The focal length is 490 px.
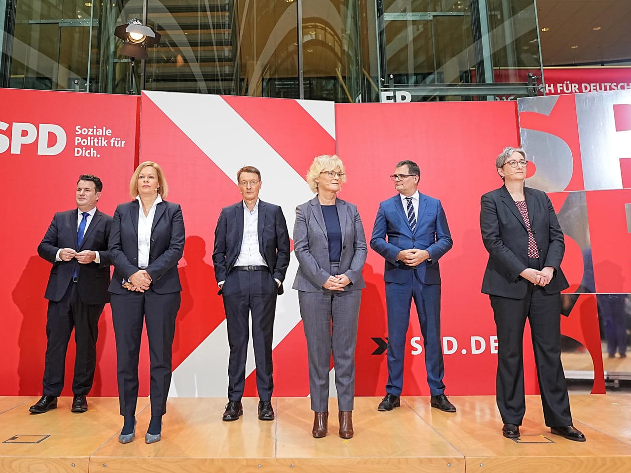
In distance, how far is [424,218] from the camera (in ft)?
12.3

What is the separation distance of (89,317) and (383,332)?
2.44 metres

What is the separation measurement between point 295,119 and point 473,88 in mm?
2013

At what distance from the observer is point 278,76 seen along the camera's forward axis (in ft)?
18.5

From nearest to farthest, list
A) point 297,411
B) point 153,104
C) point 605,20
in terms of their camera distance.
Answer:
1. point 297,411
2. point 153,104
3. point 605,20

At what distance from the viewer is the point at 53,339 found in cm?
374

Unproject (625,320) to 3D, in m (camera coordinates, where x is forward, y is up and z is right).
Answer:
(4.18, -0.72, 2.68)

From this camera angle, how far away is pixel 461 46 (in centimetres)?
545

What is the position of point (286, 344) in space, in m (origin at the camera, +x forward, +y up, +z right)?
(4.37, -0.96, -0.25)

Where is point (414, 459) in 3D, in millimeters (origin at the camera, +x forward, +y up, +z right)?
(2644, -1206, 538)

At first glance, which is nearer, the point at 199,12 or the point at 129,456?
the point at 129,456

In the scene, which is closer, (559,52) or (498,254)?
(498,254)

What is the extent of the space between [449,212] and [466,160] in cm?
53

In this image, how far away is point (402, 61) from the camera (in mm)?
5368

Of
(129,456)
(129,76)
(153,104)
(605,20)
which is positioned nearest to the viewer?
(129,456)

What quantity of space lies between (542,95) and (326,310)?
3.49m

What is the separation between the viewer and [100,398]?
4.11m

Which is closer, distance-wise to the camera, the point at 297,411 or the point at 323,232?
the point at 323,232

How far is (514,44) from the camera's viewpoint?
5.32 m

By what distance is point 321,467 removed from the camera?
8.64 feet

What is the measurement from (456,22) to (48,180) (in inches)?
180

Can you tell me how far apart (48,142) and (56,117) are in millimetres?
241

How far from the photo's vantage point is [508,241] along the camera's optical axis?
10.0 feet
